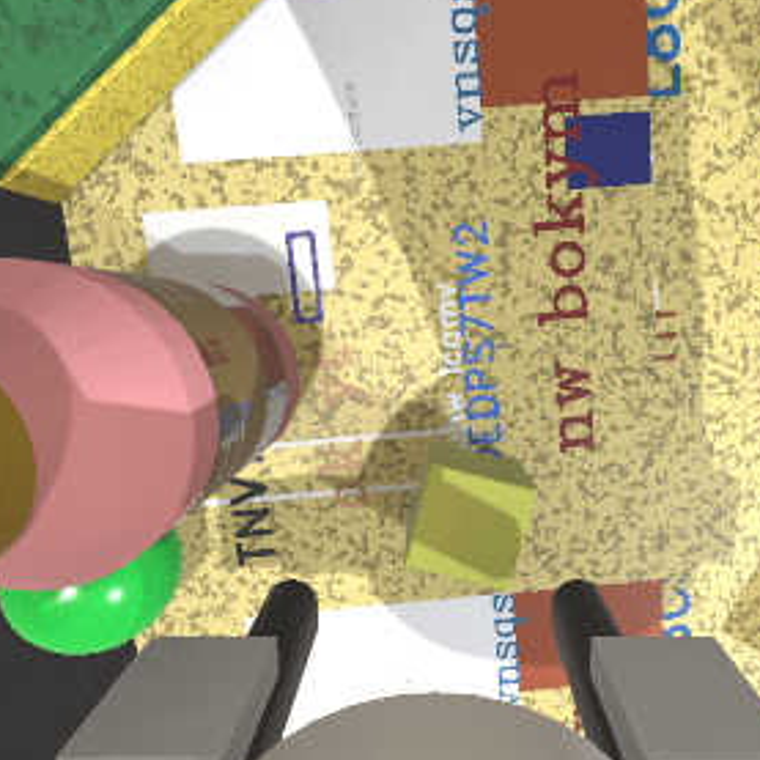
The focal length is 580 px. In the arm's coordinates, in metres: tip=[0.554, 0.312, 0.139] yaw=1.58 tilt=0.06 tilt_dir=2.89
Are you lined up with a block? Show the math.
Block: pixel (470, 517)
Going straight down, the gripper lands at: (433, 540)
Offset right in the image ~ 0.008 m
Offset up in the image ~ 0.017 m
Image right, in the arm's axes = (cos(yaw), sin(yaw)) = (cos(1.58), sin(1.58)) = (-0.009, 1.000)
Image up, in the arm's axes = (-sin(yaw), cos(yaw)) = (-1.000, -0.009)
Move = offset right * image right + offset up * image up = 0.008 * (-0.009, 1.000) + 0.017 * (-1.000, -0.009) = (-0.017, 0.008) m
Goal = tip + move = (0.554, 0.312) + (-0.017, 0.008) = (0.537, 0.320) m
Distance to move = sqrt((-0.017)**2 + 0.008**2) = 0.019 m
Lined up (within 0.02 m)? 0.019 < 0.02, so yes
